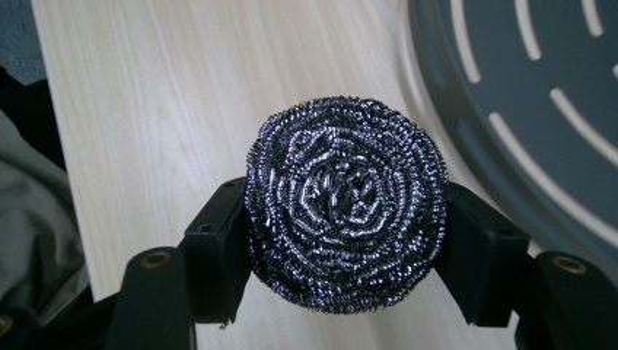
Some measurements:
For this image, determine the depth of the round steel-wool scourer. Tell me briefly.
Answer: Depth: 7.0 cm.
In the real world, how wide is the round steel-wool scourer? Tell me briefly.
Answer: Close to 4.6 cm.
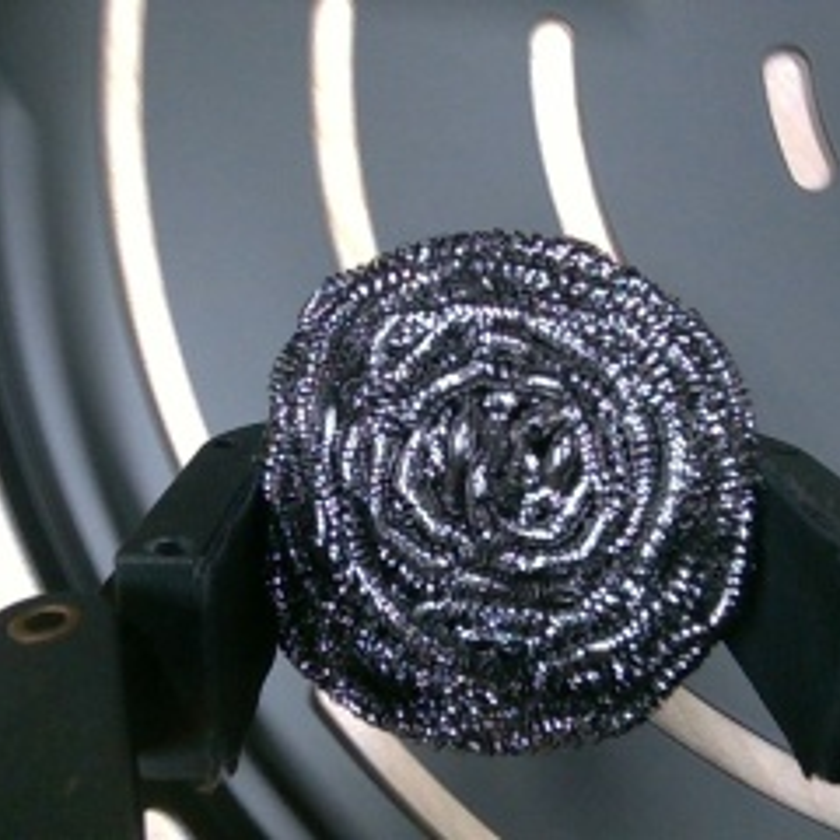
For this image, determine the depth of the round steel-wool scourer. Tell me briefly.
Answer: Depth: 6.9 cm.
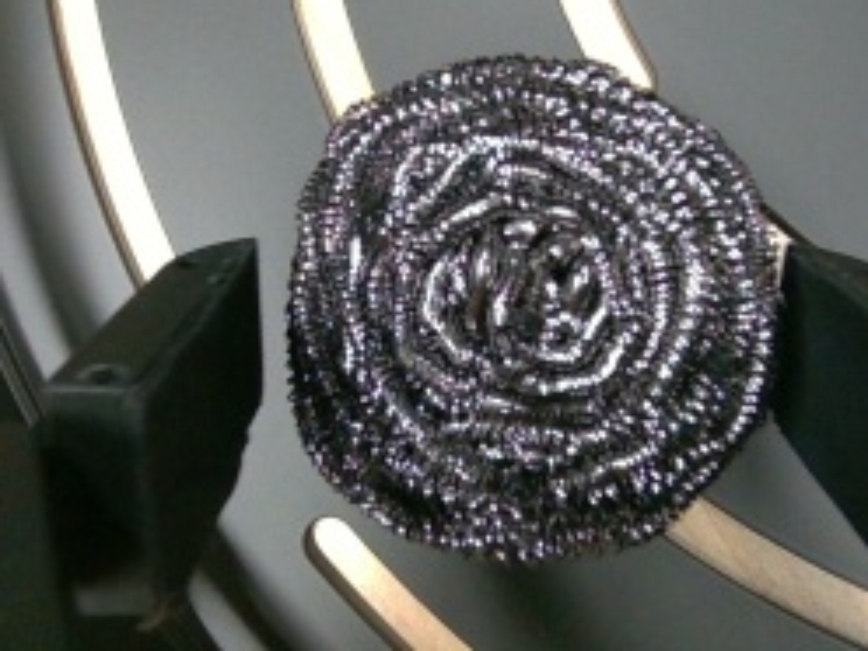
For this image, determine the depth of the round steel-wool scourer. Tell me briefly.
Answer: Depth: 7.0 cm.
